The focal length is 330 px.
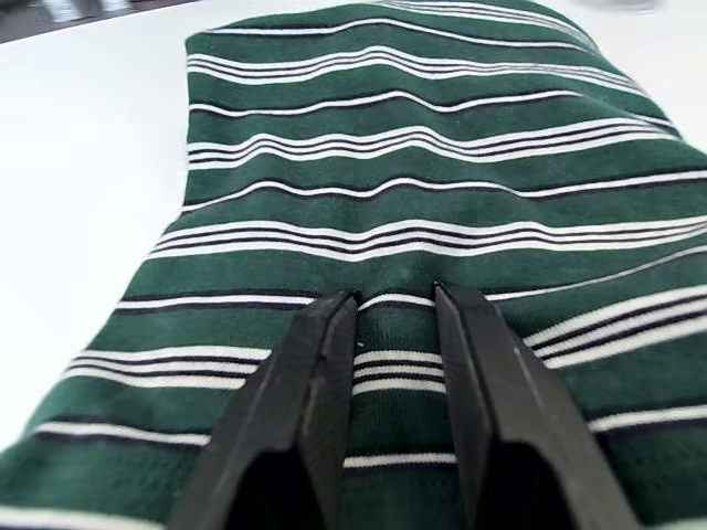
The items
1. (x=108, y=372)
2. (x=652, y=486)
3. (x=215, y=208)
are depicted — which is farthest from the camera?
(x=215, y=208)

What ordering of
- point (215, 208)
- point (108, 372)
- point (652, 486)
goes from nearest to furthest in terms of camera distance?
point (652, 486) → point (108, 372) → point (215, 208)

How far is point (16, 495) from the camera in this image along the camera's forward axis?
0.073m

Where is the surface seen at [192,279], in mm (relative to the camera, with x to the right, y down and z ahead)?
(-53, -1, 104)

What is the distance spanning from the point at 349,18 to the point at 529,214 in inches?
4.96

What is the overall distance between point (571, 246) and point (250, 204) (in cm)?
10.6

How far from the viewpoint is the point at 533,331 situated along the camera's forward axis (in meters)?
0.086

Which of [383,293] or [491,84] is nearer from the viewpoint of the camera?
[383,293]

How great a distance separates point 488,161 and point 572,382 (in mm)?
83

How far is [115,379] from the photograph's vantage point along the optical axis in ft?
0.282

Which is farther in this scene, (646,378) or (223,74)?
(223,74)

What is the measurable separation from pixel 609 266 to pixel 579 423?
0.061m

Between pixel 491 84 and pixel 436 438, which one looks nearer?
pixel 436 438

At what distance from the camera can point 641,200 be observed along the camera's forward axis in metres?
0.110

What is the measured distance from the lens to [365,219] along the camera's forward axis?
0.114 metres

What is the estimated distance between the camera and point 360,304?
0.099 metres

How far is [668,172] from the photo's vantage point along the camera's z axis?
109 mm

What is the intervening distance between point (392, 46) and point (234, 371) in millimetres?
148

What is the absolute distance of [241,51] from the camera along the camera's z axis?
15.1 centimetres

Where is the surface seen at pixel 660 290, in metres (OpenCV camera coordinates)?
(0.072, 0.002, 0.081)

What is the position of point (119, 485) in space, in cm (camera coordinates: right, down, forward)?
(-5.4, 4.5, 7.4)

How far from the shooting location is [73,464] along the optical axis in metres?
0.077

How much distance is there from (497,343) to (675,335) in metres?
0.043
